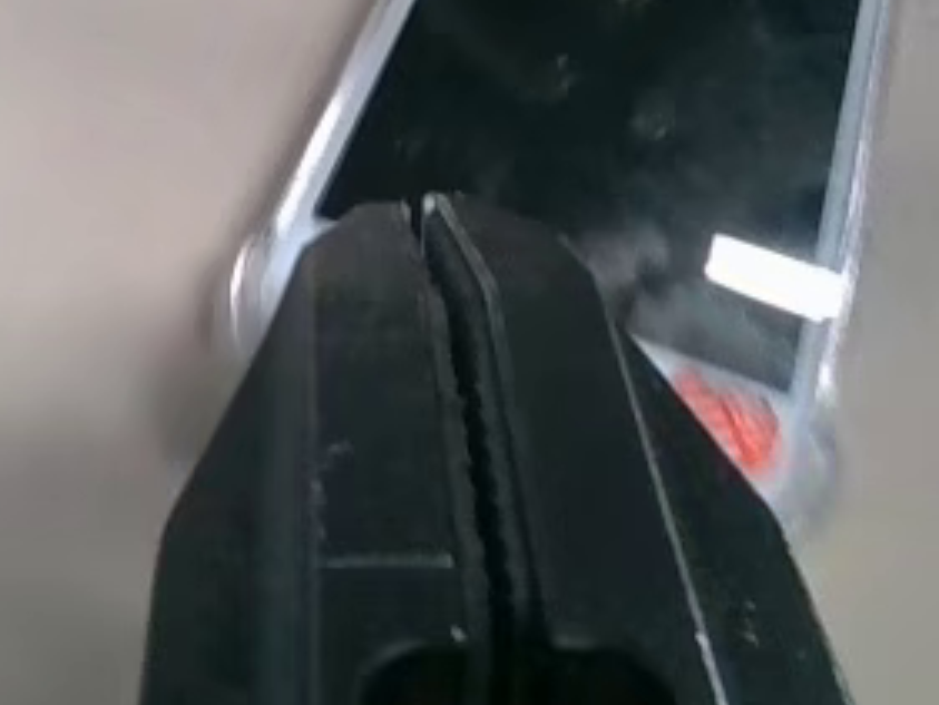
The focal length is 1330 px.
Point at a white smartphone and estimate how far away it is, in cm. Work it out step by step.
Position in the image: (623, 41)
Endpoints: (376, 6), (865, 158)
Apparent size = √((865 - 376)² + (158 - 6)²) = 512 px
Physical size ≈ 5.8 cm
Depth = focal length · physical size / apparent size = 1330 · 5.8 / 512 = 15.1 cm
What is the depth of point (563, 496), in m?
0.064
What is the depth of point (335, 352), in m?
0.072
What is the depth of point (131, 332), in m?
0.125
